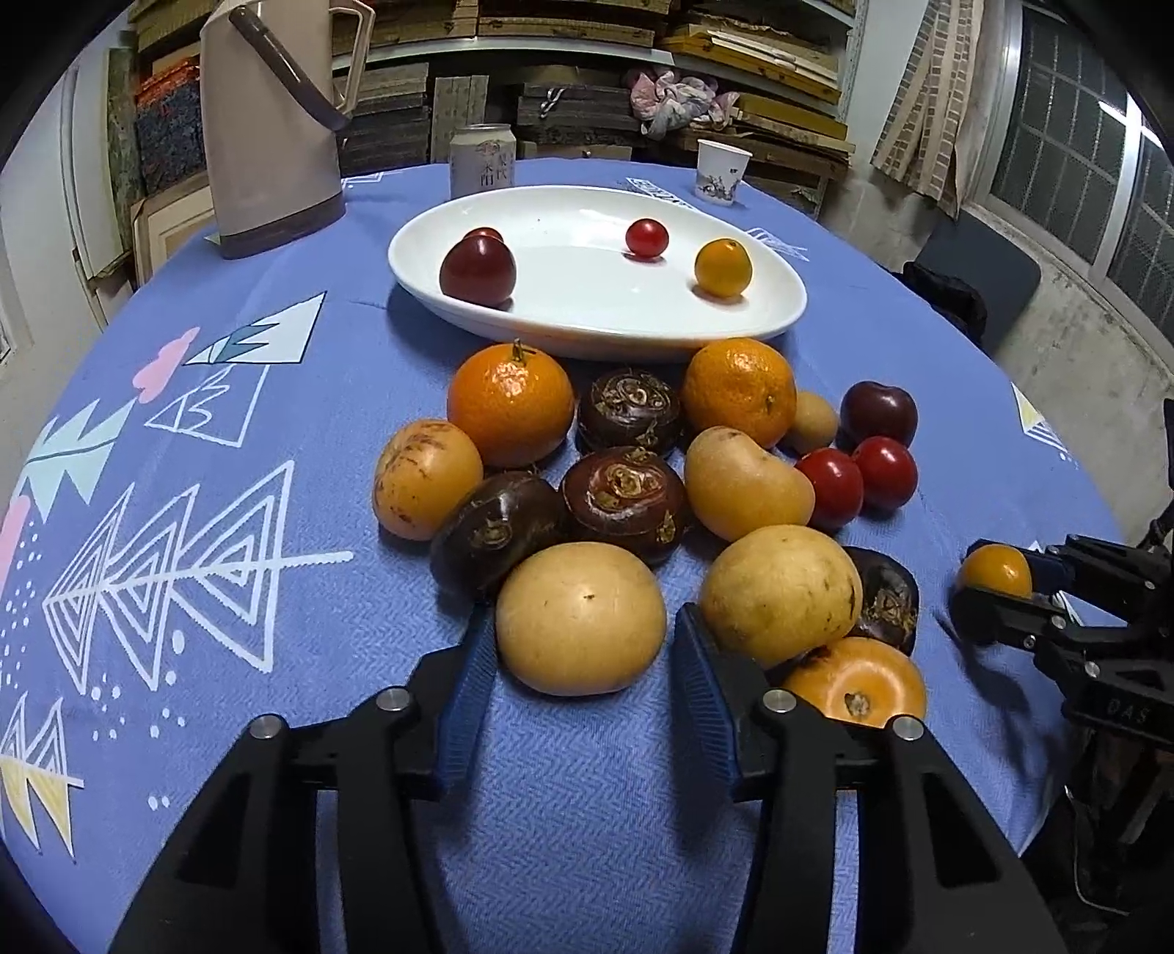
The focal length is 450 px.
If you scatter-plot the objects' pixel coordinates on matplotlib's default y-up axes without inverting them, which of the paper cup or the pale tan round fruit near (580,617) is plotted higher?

the pale tan round fruit

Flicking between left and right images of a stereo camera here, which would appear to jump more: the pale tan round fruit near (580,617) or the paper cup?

the pale tan round fruit

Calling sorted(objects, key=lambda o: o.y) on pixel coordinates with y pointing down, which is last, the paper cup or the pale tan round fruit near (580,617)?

the pale tan round fruit

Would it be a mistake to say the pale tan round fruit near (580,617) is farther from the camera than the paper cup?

yes

